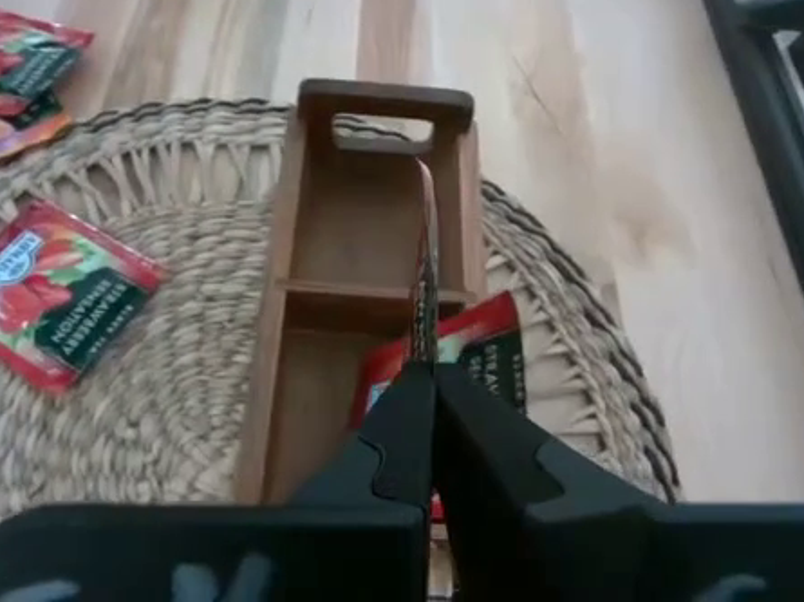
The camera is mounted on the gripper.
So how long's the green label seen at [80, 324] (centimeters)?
4.2 centimetres.
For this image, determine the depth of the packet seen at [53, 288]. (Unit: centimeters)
24.6 centimetres.
